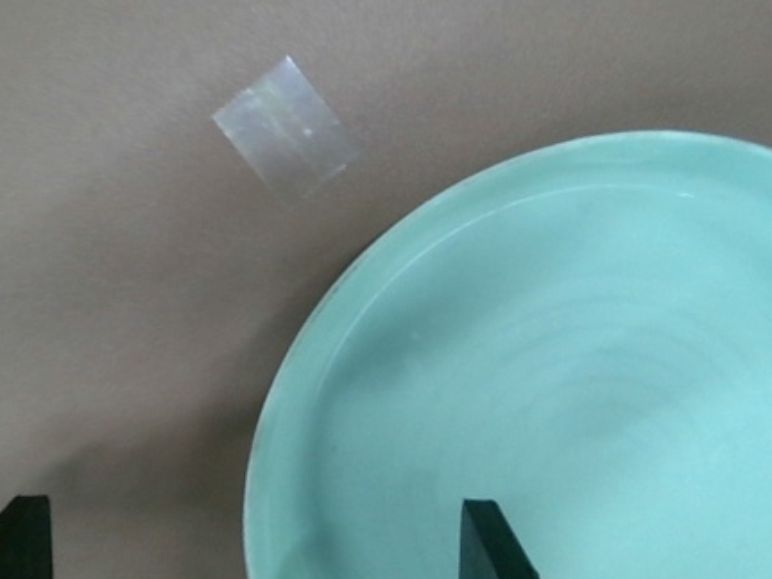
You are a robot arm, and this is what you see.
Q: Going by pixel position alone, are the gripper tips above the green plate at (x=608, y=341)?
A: No.
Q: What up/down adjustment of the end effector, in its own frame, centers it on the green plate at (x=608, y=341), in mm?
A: You'd move 39 mm up.
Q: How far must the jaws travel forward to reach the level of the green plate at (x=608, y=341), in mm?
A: Roughly 12 mm.
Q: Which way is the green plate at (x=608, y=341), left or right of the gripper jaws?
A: Right, judging by the image.
